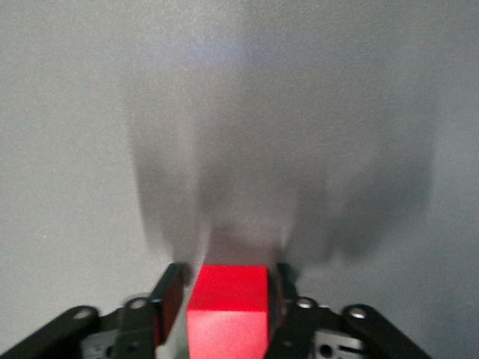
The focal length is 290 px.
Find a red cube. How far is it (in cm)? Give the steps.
Pixel: (227, 311)
Edge pixels: (186, 311), (268, 311)
Apparent size = 268 - 186 = 82 px
True size ≈ 3.4 cm
Distance = focal length × true size / apparent size = 290 × 3.4 / 82 = 12.0 cm
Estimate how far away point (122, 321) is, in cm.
10.5
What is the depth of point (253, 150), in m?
0.135
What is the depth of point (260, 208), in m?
0.142
